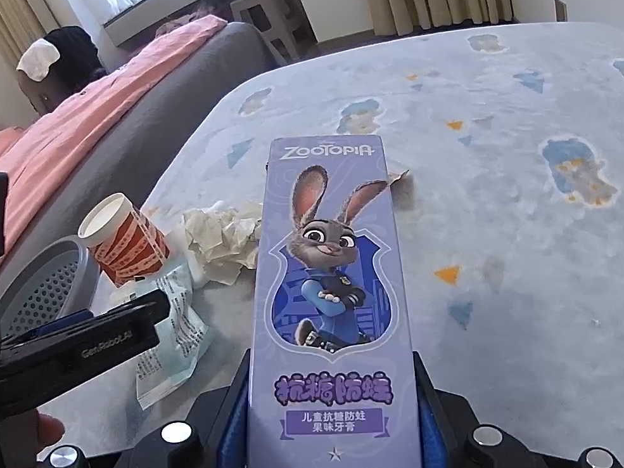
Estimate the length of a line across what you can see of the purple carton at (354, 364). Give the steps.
True size ≈ 4.4 cm
Edges: (250, 367), (412, 363)
Size in pixels = √((412 − 250)² + (367 − 363)²) = 162 px
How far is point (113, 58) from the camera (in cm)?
215.3
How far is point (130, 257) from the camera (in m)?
0.28
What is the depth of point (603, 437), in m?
0.14
